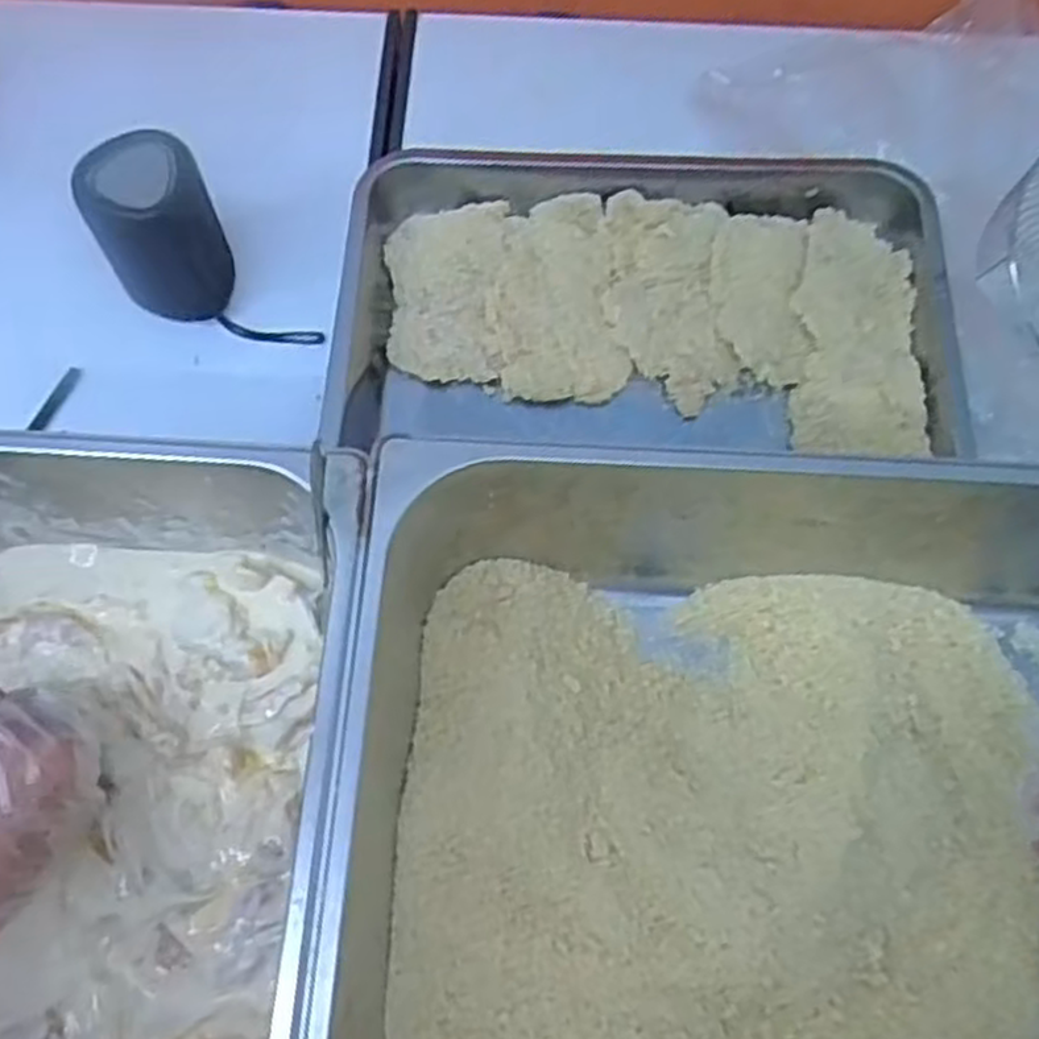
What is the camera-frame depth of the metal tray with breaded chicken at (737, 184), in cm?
61.6
